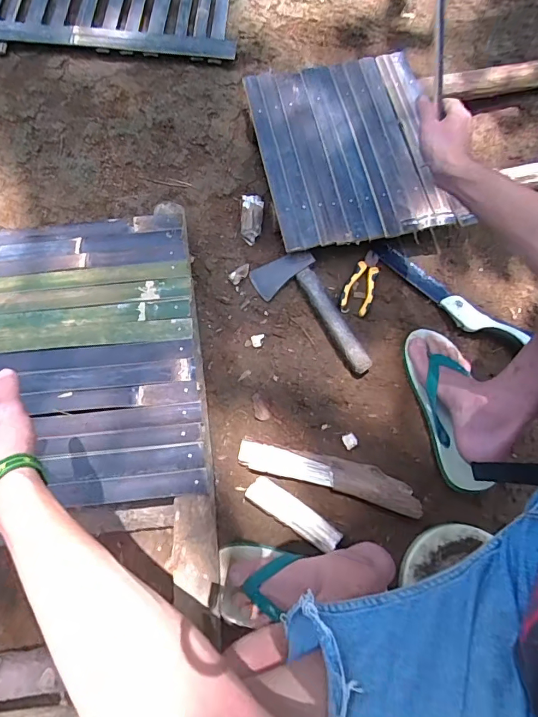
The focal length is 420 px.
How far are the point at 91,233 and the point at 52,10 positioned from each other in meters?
0.66

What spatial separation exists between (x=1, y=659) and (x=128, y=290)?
0.50 metres

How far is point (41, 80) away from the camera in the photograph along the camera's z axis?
0.84 meters

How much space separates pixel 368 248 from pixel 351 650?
2.026 feet

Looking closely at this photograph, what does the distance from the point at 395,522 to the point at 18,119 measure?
1.08 meters

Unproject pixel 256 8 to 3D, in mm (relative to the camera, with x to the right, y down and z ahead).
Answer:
(-28, -835, 896)

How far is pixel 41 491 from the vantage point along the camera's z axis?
0.34m

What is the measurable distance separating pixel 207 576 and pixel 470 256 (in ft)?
2.36

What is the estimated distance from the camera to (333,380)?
2.541ft

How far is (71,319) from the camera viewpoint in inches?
26.15

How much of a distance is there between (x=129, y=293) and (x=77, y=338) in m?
0.11

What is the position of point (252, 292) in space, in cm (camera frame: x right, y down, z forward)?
(-3.5, -13.2, 79.2)

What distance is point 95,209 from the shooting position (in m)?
0.80

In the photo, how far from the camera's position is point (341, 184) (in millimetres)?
779

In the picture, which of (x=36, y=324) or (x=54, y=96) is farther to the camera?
(x=54, y=96)

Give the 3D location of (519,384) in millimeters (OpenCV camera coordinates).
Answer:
(333, 27, 614)

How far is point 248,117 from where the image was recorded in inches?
32.57

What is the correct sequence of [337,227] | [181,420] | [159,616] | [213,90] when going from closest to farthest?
[159,616] → [181,420] → [337,227] → [213,90]

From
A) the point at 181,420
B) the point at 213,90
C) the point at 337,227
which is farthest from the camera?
the point at 213,90

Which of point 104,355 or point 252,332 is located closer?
point 104,355

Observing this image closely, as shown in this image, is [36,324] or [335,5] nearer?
[36,324]

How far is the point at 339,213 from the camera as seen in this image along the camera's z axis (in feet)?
2.51

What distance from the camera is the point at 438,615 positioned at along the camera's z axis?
424 millimetres
